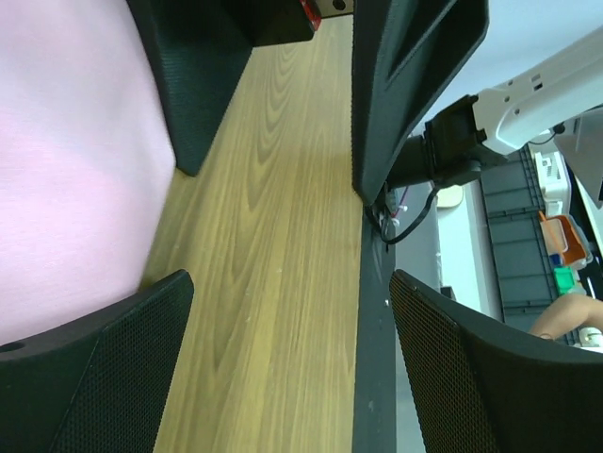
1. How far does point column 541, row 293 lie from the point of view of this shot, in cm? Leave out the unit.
216.5
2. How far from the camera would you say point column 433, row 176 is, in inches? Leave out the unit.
17.6
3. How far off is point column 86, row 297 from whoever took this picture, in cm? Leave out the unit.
12.3
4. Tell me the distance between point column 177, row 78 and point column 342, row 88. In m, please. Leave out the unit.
0.303
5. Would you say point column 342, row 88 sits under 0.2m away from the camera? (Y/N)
N
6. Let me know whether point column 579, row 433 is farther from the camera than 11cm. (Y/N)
N
